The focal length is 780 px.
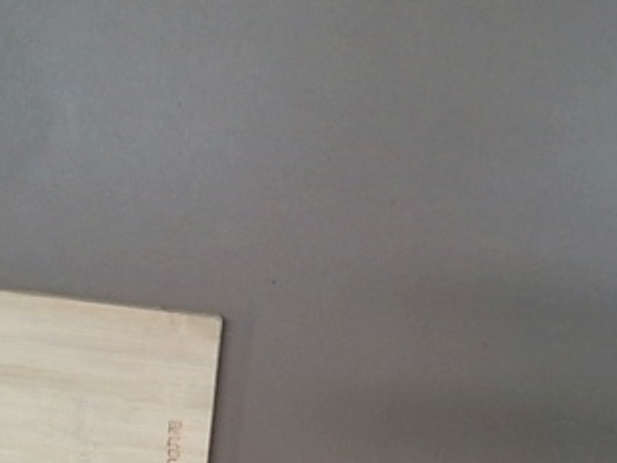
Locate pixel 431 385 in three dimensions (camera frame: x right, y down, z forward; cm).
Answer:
(9.4, 11.9, 59.3)

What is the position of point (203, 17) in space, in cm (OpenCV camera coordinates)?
(-7.6, -15.1, 57.5)

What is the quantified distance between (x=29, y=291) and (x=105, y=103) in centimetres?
15.3

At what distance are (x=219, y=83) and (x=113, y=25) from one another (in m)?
0.086

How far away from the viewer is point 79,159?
0.579m

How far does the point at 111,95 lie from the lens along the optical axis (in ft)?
1.895

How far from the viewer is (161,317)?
1.886 feet

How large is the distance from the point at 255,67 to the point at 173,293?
0.177 metres

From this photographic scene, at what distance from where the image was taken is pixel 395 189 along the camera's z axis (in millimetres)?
584

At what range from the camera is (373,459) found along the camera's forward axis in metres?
0.595

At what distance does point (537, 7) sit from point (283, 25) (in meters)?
0.180

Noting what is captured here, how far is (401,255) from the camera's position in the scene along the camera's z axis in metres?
0.587

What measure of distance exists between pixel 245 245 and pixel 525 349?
22.7 cm

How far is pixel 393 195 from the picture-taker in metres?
0.584

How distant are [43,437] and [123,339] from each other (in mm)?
103

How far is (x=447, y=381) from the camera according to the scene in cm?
59.3

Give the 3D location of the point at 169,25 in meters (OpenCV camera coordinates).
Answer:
(-0.101, -0.146, 0.575)

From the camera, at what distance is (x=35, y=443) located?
58.1cm
